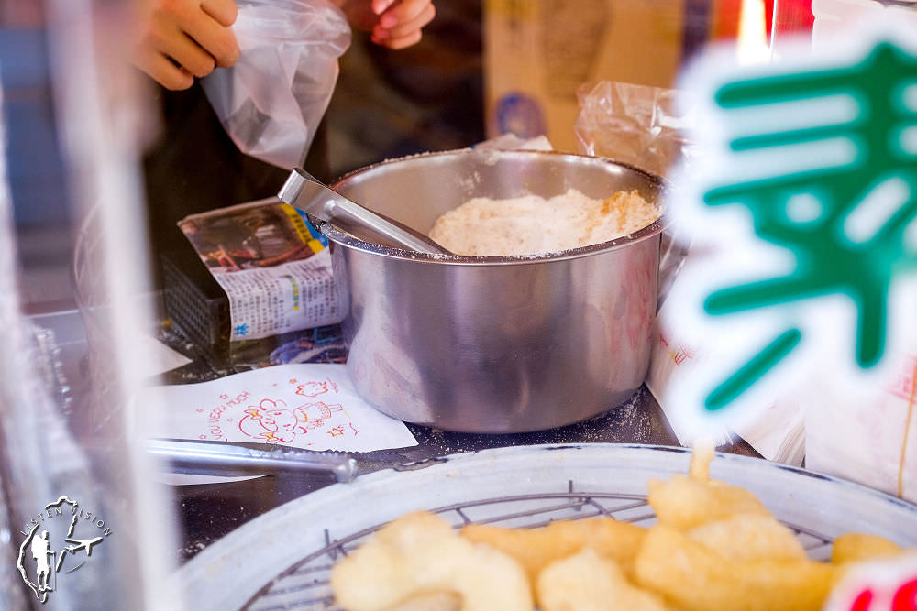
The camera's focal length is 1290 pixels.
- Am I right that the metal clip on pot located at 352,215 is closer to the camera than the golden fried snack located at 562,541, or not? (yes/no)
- No.
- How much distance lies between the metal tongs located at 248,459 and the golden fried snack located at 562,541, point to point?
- Approximately 241 mm.
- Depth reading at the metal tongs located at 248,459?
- Approximately 841 mm.
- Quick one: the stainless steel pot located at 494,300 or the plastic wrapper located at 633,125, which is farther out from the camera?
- The plastic wrapper.
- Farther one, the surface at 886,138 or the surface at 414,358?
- The surface at 414,358.
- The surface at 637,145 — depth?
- Approximately 1139 mm.
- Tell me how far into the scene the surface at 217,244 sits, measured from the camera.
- Approximately 1109 mm.
